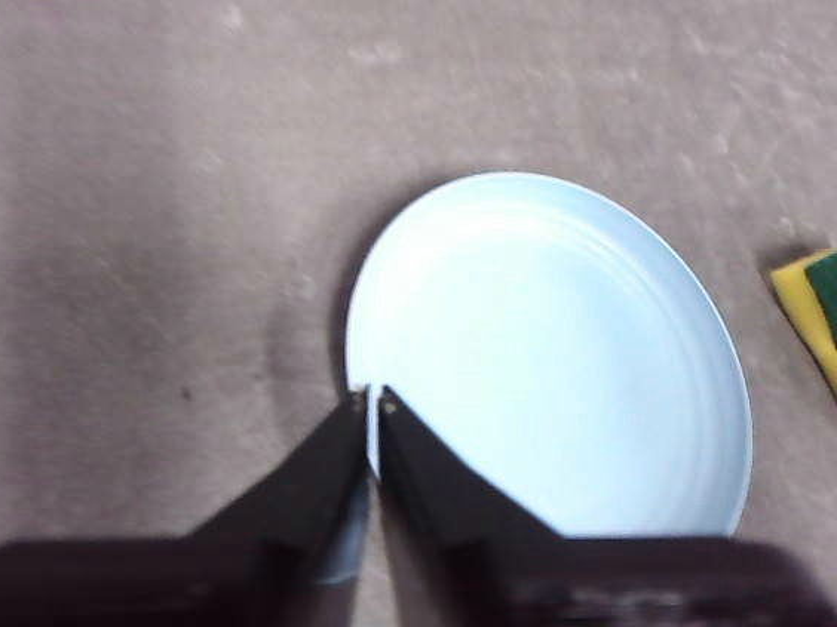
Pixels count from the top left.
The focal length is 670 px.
### Scanning the camera image from right to left, does the sponge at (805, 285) show up earlier than the gripper?
[1] yes
[2] no
1

### If you push the sponge sideways from its left side, as seen from the camera, does it move toward the gripper or away from the gripper?
[1] away from the gripper
[2] toward the gripper
1

